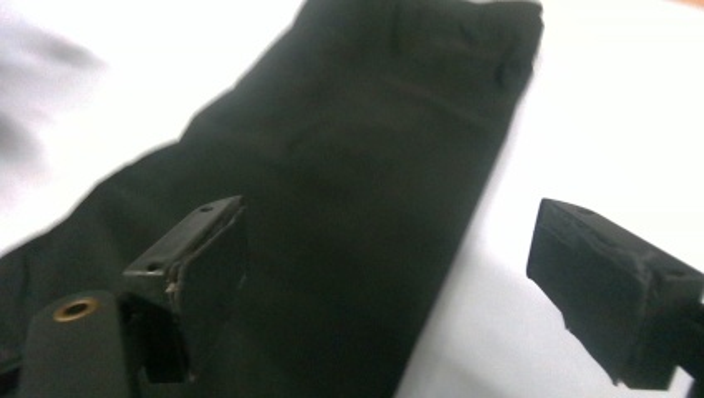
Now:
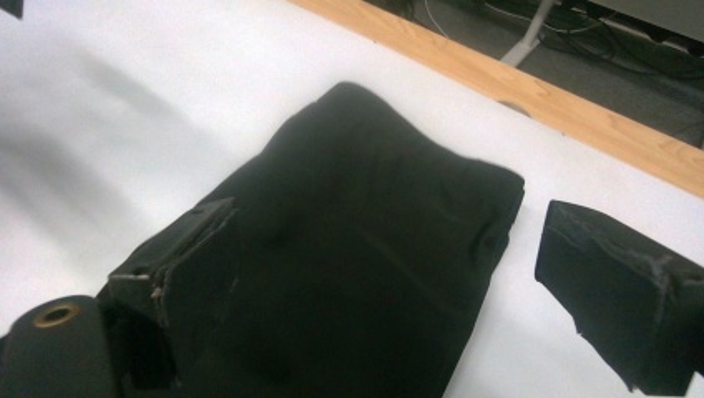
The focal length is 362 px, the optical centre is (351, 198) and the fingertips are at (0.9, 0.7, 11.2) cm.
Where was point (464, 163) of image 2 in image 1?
[481, 6]
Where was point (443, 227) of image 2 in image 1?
[468, 61]
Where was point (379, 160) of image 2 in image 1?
[399, 15]
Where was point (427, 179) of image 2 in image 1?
[447, 26]
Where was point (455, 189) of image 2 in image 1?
[476, 29]
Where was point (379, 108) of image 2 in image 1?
out of view
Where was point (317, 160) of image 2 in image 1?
[343, 26]
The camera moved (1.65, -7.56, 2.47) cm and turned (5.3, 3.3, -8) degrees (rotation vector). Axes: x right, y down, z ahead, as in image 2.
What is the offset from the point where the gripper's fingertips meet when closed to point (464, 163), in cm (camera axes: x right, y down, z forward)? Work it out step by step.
Match in image 1: (481, 6)
Lens distortion: small
Without the rotation = (481, 6) rotated by (-5.3, -3.3, 8) degrees = (475, 67)
Shift in y = 67 - 163 = -96 px
Pixels from centre = 67 - 198 = -131 px
Depth = (focal length × move down - pixels from centre × move ahead) / shift = (362 × (-7.56) - (-131) × 2.47) / (-96) = (-2736.72 - (-323.57)) / (-96) = -2413.15 / (-96) = 25.1 cm
Right of the camera = (x - centre x) × depth / focal length = (464 - 351) × 25.1 / 362 = 7.8 cm
Down from the camera = (y - centre y) × depth / focal length = (163 - 198) × 25.1 / 362 = -2.4 cm
From the fingertips = (right, down, depth) - fingertips = (7.8, -2.4, 25.1) - (0.9, 0.7, 11.2) = (6.9, -3.1, 13.9) cm
Between the fingers? no
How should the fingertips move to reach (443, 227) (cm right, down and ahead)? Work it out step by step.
Match in image 1: (468, 61)
Lens distortion: small
Without the rotation = (468, 61) rotated by (-5.3, -3.3, 8) degrees = (457, 115)
Shift in y = 115 - 227 = -112 px
Pixels from centre = 115 - 198 = -83 px
Depth = (focal length × move down - pixels from centre × move ahead) / shift = (362 × (-7.56) - (-83) × 2.47) / (-112) = (-2736.72 - (-205.01)) / (-112) = -2531.71 / (-112) = 22.6 cm
Right of the camera = (x - centre x) × depth / focal length = (443 - 351) × 22.6 / 362 = 5.7 cm
Down from the camera = (y - centre y) × depth / focal length = (227 - 198) × 22.6 / 362 = 1.8 cm
From the fingertips = (right, down, depth) - fingertips = (5.7, 1.8, 22.6) - (0.9, 0.7, 11.2) = (4.8, 1.1, 11.4) cm
Between the fingers? no
